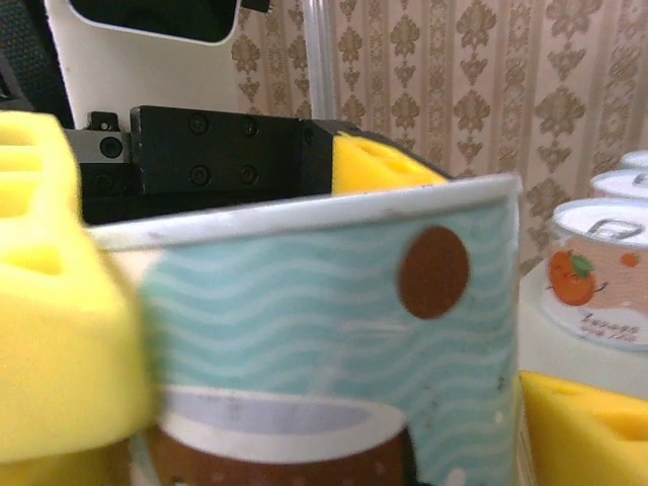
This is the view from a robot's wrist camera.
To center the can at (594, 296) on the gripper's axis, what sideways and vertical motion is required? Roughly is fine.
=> right by 14 centimetres, down by 4 centimetres
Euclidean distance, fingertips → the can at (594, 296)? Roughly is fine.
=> 19 centimetres
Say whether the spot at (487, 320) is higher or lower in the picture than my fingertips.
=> higher
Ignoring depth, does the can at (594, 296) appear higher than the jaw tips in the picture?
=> yes
